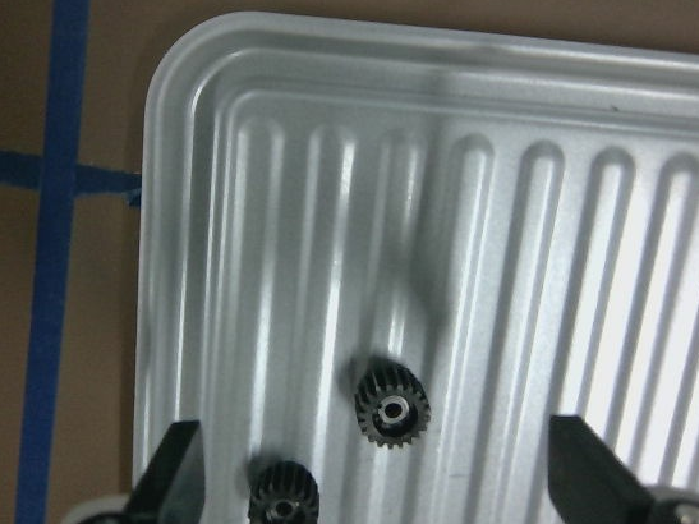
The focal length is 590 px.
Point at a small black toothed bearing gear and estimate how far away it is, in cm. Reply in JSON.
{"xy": [392, 408], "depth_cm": 17.5}
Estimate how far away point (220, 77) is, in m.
0.16
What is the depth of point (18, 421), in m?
0.18
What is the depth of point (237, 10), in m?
0.16
